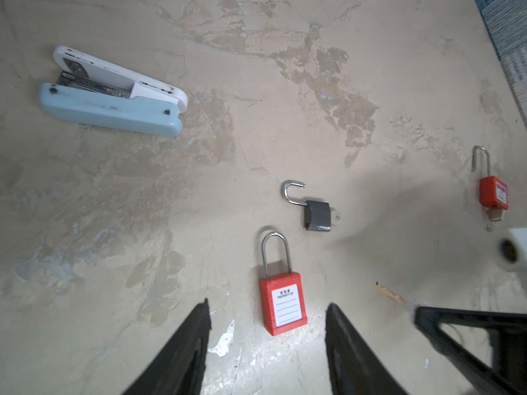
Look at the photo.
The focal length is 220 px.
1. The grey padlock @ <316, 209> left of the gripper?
no
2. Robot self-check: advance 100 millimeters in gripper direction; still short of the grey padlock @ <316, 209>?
yes
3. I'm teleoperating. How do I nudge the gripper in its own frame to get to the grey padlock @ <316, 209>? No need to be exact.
right 58 millimeters, down 42 millimeters and forward 154 millimeters
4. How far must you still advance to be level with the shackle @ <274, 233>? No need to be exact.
134 millimeters
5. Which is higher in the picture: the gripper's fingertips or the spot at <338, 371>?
the gripper's fingertips
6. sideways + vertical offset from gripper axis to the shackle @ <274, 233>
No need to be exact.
right 10 millimeters and down 59 millimeters
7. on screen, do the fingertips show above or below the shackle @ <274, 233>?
below
